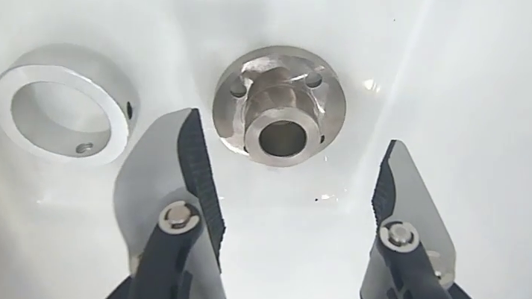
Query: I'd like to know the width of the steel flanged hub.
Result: 5.5 centimeters
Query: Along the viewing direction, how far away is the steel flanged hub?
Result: 13.1 centimeters
